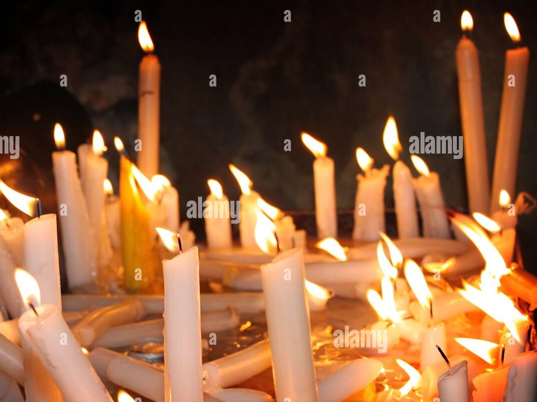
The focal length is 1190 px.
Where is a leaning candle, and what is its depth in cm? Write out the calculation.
Pixel: (472, 120)
Edges: (464, 11), (479, 210)
Apparent size = sqrt((479 - 464)^2 + (210 - 11)^2) = 200 px
True size ≈ 19.9 cm
Distance = focal length * true size / apparent size = 1190 * 19.9 / 200 = 118.4 cm
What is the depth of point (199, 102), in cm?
139.1
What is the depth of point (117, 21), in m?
1.374
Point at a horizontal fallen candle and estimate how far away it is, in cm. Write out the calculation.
Pixel: (158, 301)
Edges: (62, 301), (265, 301)
Apparent size = 265 - 62 = 203 px
True size ≈ 16.5 cm
Distance = focal length * true size / apparent size = 1190 * 16.5 / 203 = 96.7 cm
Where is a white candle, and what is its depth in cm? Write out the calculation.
Pixel: (509, 116)
Edges: (493, 210), (511, 17)
Apparent size = sqrt((511 - 493)^2 + (210 - 17)^2) = 194 px
True size ≈ 18.9 cm
Distance = focal length * true size / apparent size = 1190 * 18.9 / 194 = 115.9 cm
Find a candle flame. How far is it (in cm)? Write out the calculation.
Pixel: (417, 282)
Edges: (407, 259), (429, 309)
Apparent size = sqrt((429 - 407)^2 + (309 - 259)^2) = 55 px
True size ≈ 3.8 cm
Distance = focal length * true size / apparent size = 1190 * 3.8 / 55 = 82.2 cm
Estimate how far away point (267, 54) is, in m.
1.374
